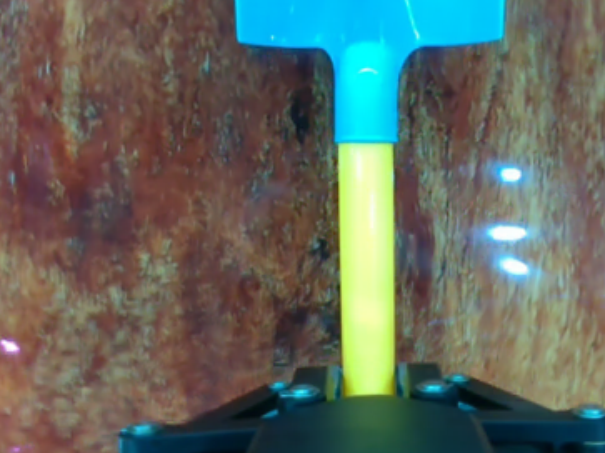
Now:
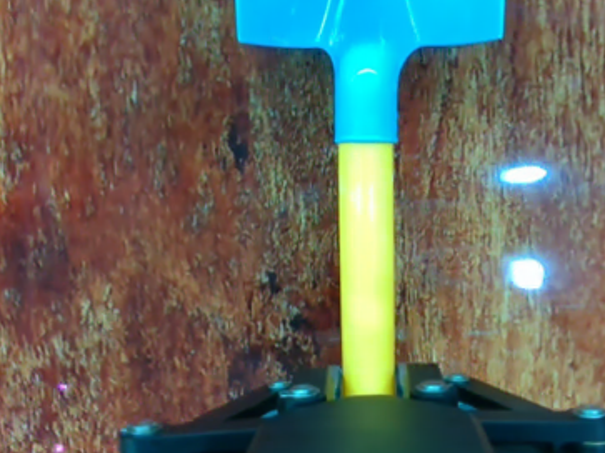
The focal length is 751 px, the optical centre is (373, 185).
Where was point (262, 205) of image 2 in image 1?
[318, 176]
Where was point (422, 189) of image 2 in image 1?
[468, 171]
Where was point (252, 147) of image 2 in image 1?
[313, 120]
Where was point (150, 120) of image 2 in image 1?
[220, 89]
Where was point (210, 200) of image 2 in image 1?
[270, 168]
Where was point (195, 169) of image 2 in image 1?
[259, 137]
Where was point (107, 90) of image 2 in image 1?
[181, 59]
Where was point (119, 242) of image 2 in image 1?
[182, 200]
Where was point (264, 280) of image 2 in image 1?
[315, 246]
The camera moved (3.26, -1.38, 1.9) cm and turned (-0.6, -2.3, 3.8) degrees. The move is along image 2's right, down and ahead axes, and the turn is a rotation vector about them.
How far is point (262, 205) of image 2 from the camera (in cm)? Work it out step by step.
Match in image 1: (318, 176)
Lens distortion: small
Corrected for the turn = (318, 176) rotated by (0.6, 2.3, -3.8) degrees = (347, 171)
Shift in x = 347 - 262 = 85 px
Pixels from centre = 347 - 373 = -26 px
Depth = (focal length * move right - pixels from centre * move ahead) / shift = (751 * 3.26 - (-26) * 1.9) / 85 = (2448.26 - (-49.4)) / 85 = 2497.66 / 85 = 29.4 cm
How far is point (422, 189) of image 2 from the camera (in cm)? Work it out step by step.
Match in image 1: (468, 171)
Lens distortion: small
Corrected for the turn = (468, 171) rotated by (0.6, 2.3, -3.8) degrees = (497, 156)
Shift in x = 497 - 422 = 75 px
Pixels from centre = 497 - 373 = 124 px
Depth = (focal length * move right - pixels from centre * move ahead) / shift = (751 * 3.26 - 124 * 1.9) / 75 = (2448.26 - 235.6) / 75 = 2212.66 / 75 = 29.5 cm
